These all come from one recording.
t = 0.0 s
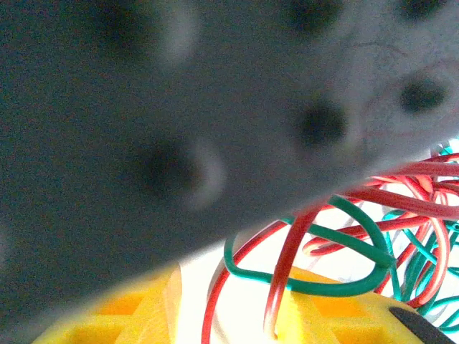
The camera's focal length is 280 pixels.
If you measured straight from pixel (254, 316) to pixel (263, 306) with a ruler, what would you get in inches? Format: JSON {"answer_in": 0.2}
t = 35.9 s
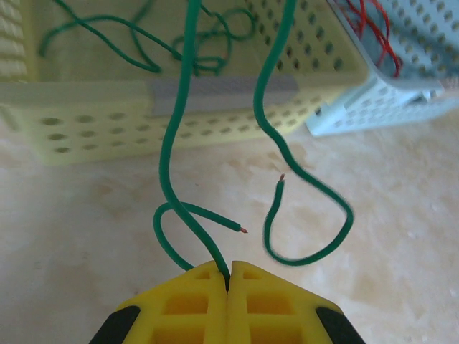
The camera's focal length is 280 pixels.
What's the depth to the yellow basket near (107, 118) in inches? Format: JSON {"answer_in": 5.5}
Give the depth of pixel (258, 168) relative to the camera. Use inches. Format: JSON {"answer_in": 8.8}
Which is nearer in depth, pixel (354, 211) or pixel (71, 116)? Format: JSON {"answer": "pixel (71, 116)"}
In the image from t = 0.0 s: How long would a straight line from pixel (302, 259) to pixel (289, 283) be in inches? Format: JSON {"answer_in": 2.1}
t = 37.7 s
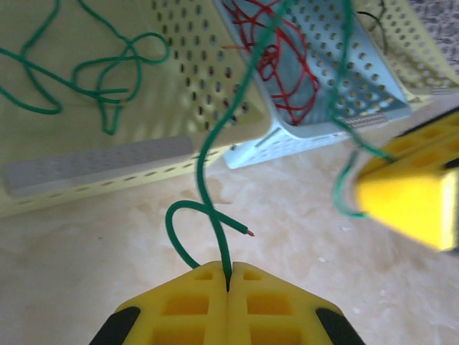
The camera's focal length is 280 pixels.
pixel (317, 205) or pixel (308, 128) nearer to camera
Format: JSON {"answer": "pixel (308, 128)"}
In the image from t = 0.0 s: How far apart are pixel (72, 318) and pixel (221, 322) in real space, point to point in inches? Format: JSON {"answer_in": 2.5}
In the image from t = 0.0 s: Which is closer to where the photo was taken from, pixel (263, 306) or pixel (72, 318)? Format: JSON {"answer": "pixel (72, 318)"}
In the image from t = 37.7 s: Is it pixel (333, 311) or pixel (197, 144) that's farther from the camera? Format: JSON {"answer": "pixel (197, 144)"}
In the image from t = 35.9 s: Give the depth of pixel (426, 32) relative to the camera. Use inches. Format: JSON {"answer_in": 12.8}
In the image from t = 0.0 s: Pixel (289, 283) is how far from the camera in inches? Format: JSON {"answer_in": 2.9}
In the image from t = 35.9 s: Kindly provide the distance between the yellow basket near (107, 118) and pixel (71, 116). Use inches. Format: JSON {"answer_in": 0.7}
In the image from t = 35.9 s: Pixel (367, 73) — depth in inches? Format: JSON {"answer_in": 7.0}
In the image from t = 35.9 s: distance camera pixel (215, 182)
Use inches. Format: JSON {"answer_in": 8.1}
